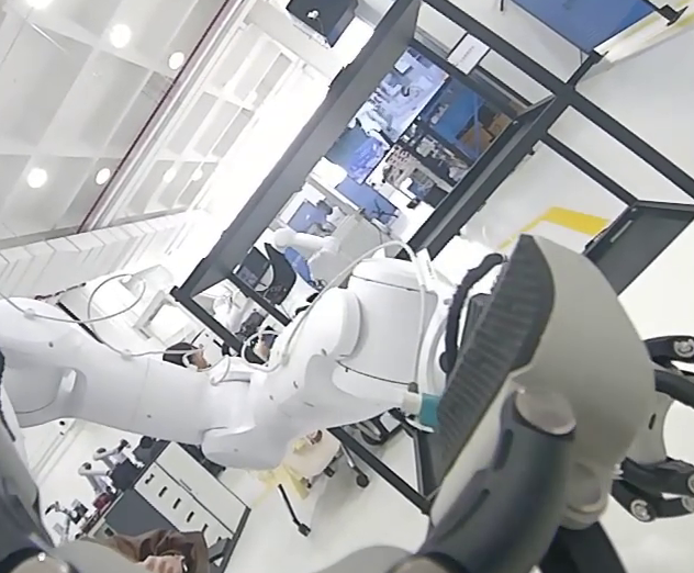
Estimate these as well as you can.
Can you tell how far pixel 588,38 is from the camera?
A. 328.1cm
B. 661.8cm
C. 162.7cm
A. 328.1cm
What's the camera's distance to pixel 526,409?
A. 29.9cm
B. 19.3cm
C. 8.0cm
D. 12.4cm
C. 8.0cm
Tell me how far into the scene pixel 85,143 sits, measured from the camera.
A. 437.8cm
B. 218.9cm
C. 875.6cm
A. 437.8cm
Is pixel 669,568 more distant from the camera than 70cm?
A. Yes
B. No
B. No
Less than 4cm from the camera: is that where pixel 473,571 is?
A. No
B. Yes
A. No
